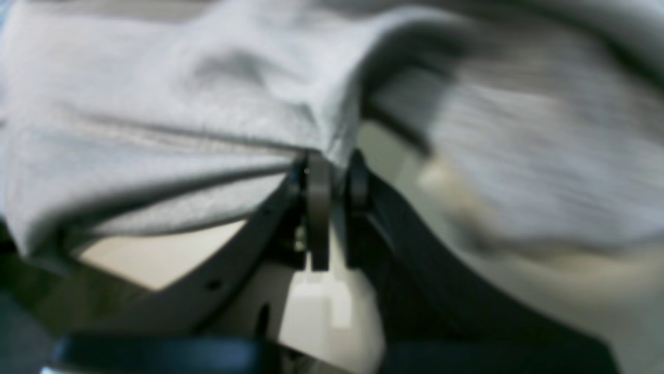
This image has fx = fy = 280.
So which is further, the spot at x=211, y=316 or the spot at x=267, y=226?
Farther: the spot at x=267, y=226
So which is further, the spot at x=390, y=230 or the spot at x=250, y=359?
Farther: the spot at x=390, y=230
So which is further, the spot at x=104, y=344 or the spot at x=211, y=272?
Farther: the spot at x=211, y=272
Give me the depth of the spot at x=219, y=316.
Somewhere near 5.2 cm.
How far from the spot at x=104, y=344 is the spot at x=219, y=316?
That's roughly 1.7 cm.
